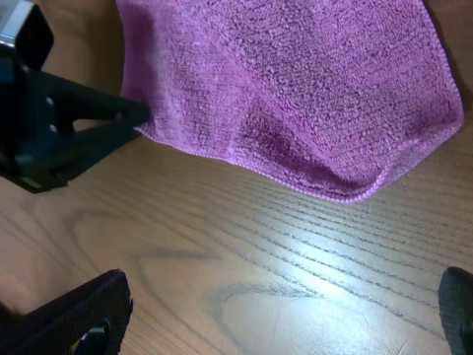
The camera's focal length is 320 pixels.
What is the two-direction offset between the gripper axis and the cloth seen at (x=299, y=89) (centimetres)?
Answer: Right by 1.0 cm, up by 4.0 cm.
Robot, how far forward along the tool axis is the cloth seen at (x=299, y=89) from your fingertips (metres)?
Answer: 0.119 m.
